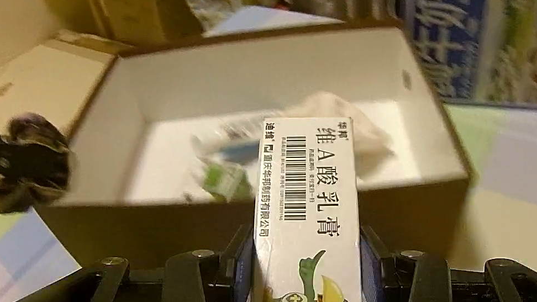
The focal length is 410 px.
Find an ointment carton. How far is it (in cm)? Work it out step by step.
Position in the image: (306, 196)
Edge pixels: (254, 235), (359, 230)
Size in pixels = √((359 − 254)² + (235 − 230)²) = 105 px
Actual size ≈ 3.4 cm
Distance from the camera = focal length × actual size ÷ size in pixels = 410 × 3.4 ÷ 105 = 13.3 cm
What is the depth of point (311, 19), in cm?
72.4
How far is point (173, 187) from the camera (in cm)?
44.2
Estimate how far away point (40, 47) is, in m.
1.477
